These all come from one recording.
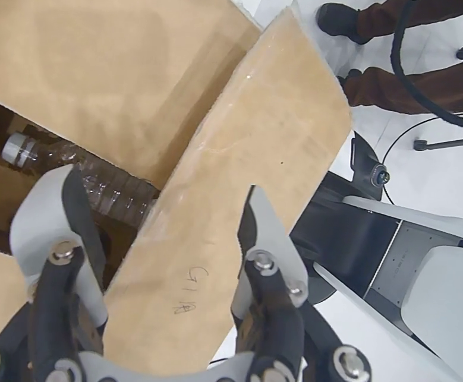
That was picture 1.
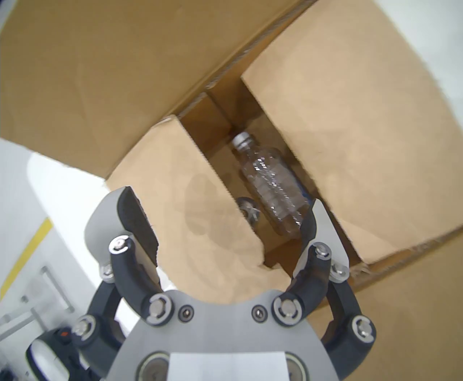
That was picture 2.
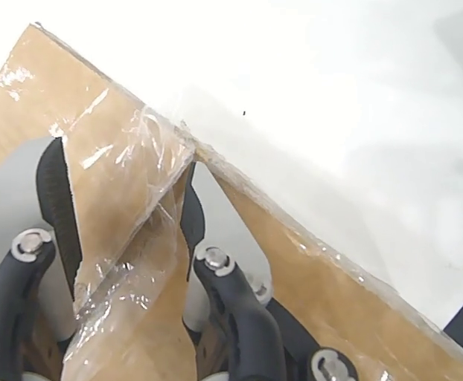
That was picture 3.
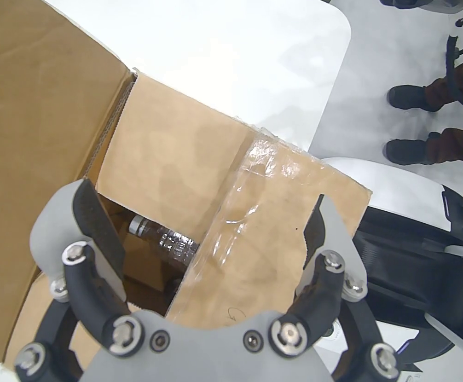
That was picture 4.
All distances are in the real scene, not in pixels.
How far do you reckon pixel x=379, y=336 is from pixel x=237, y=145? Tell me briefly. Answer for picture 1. ~84.5 inches
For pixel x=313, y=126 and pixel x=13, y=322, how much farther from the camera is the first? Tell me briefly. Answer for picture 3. Pixel x=313, y=126 is farther by 9.0 inches.
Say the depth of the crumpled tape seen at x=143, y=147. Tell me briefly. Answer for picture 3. Approximately 5.5 inches.
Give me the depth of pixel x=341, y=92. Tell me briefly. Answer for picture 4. Pixel x=341, y=92 sits about 39.6 inches away.
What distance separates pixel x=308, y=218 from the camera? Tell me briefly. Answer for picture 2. Roughly 4.3 inches.
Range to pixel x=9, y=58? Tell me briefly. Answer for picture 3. Maybe 6.3 inches.
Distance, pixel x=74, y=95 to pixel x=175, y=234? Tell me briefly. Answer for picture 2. ~5.6 inches
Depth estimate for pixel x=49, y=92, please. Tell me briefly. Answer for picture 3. I'd say 6.0 inches.
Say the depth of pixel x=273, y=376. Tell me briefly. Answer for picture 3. The depth is 2.9 inches.
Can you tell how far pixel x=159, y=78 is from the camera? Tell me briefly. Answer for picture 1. Its depth is about 6.4 inches.
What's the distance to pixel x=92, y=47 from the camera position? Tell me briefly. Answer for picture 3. Pixel x=92, y=47 sits about 13.3 inches away.
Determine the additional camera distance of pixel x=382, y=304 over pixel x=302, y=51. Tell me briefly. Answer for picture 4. About 11.5 inches further away.
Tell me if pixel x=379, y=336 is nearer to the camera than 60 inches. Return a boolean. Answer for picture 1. False
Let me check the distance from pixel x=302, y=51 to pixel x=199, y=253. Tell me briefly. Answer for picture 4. That's roughly 14.4 inches.
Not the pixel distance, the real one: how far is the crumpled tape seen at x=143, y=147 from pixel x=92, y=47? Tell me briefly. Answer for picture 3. Roughly 10.2 inches in a straight line.
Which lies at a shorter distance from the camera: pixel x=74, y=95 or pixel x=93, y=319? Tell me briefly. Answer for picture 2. The closer one is pixel x=93, y=319.
